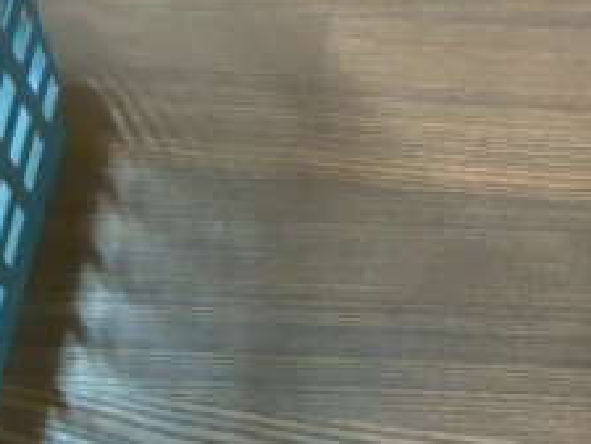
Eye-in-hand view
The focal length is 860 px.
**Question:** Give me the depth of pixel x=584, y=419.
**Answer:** ~36.3 centimetres

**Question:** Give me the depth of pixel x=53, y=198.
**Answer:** ~43.8 centimetres

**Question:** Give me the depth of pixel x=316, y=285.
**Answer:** ~40.3 centimetres

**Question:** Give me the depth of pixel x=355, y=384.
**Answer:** ~38.0 centimetres

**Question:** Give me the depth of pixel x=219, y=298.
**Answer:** ~40.4 centimetres

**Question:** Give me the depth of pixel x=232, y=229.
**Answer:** ~42.0 centimetres

